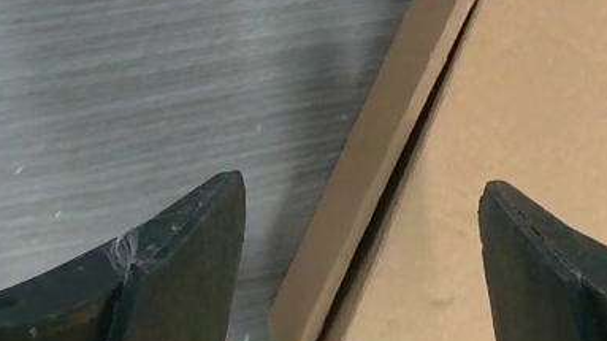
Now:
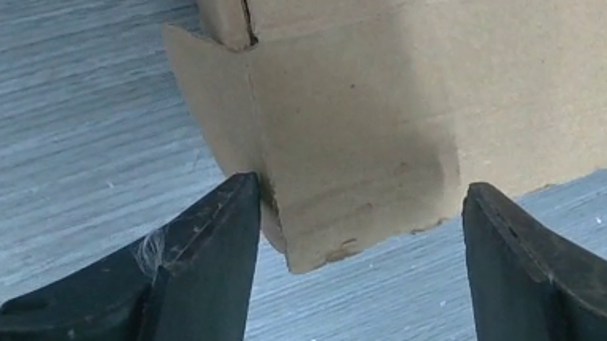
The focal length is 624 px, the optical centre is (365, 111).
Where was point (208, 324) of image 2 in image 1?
on the gripper
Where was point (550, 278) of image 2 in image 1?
on the gripper
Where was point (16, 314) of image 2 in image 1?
on the gripper
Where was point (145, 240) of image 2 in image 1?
on the gripper
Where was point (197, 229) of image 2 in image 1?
on the gripper
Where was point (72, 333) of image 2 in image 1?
on the gripper
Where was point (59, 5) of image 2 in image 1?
out of view
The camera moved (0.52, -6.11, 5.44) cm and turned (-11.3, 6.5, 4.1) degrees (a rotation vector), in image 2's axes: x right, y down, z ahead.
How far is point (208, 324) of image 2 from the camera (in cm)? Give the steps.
In image 1: it moves with the camera, so can't triangulate
Depth by eye ≈ 10.2 cm
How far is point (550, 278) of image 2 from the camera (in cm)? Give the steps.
In image 1: it moves with the camera, so can't triangulate
Depth by eye ≈ 8.6 cm
